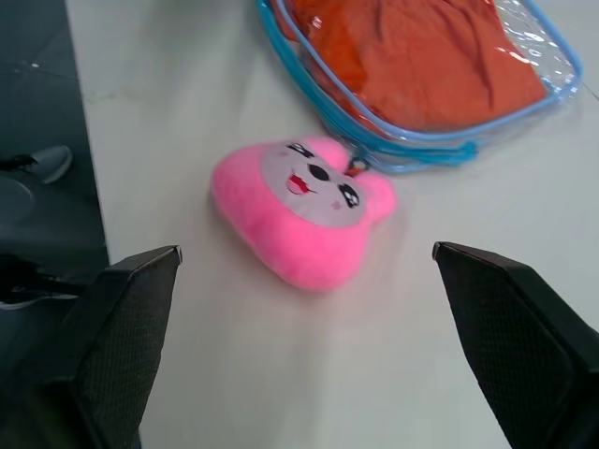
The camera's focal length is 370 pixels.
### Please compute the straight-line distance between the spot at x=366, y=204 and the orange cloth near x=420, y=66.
135 millimetres

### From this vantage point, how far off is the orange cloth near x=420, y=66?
264 millimetres

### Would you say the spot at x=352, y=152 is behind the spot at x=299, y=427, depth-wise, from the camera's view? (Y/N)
Y

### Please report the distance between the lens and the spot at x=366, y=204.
195 millimetres

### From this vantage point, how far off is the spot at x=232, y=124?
257 millimetres

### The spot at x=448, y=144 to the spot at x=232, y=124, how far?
147 millimetres

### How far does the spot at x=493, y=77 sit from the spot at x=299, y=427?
271 millimetres

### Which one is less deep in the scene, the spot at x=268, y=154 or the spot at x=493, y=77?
the spot at x=268, y=154

